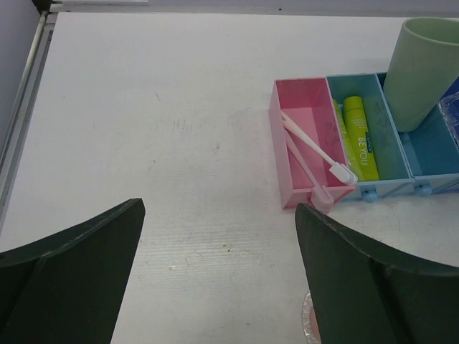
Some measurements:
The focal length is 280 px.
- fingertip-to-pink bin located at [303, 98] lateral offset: 11.5cm to the right
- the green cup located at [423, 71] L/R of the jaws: right
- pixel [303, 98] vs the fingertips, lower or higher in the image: higher
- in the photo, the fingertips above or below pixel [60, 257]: above
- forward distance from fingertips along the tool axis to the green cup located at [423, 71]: 22.1cm
